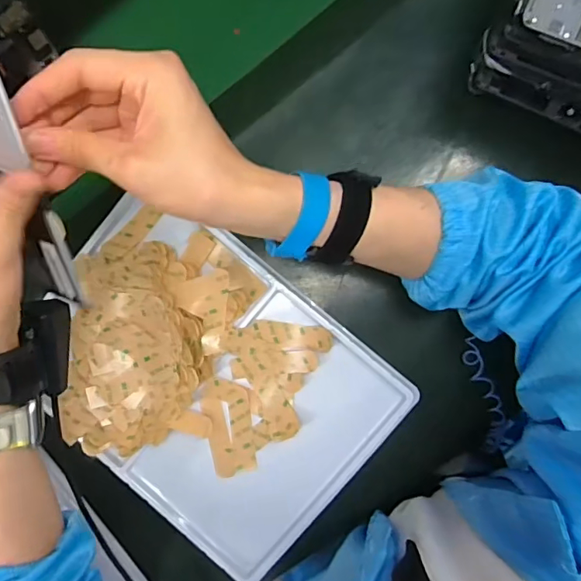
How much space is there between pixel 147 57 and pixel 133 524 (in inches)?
16.73

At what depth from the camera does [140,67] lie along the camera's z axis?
0.267 meters

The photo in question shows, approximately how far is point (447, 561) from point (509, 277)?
0.609ft

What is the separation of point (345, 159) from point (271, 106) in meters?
0.082

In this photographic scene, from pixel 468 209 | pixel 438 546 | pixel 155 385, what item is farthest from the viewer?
pixel 155 385

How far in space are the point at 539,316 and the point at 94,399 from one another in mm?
370

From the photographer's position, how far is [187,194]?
0.280 meters

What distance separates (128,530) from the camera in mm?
481

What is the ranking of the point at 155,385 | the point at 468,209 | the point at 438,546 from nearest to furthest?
the point at 438,546, the point at 468,209, the point at 155,385

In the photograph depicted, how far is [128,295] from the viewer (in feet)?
1.498

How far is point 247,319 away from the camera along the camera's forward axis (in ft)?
1.482

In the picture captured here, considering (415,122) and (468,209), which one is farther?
(415,122)

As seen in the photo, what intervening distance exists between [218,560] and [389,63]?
1.585 ft

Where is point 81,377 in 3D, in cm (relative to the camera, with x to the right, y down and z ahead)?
(-19.7, 8.2, 45.9)

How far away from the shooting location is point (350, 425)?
17.95 inches

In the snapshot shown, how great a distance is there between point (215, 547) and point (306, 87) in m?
0.434

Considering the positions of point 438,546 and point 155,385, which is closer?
point 438,546

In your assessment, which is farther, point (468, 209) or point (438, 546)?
point (468, 209)

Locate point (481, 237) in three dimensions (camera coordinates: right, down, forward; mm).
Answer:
(125, -34, 339)

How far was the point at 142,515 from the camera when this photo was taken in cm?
49.2

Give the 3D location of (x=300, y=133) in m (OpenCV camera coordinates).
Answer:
(0.009, -0.144, 0.469)

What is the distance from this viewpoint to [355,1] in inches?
18.41

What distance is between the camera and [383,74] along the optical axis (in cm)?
46.6
